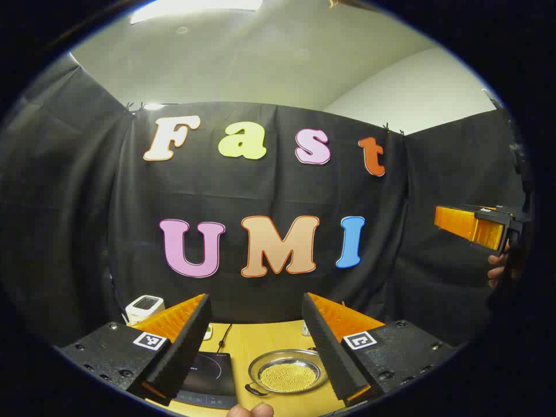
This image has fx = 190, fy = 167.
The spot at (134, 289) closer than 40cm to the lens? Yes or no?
no
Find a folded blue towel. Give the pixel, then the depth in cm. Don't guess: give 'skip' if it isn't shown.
skip
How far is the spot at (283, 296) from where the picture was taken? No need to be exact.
around 76cm
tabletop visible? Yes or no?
yes
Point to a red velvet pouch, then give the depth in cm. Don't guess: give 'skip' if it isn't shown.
skip
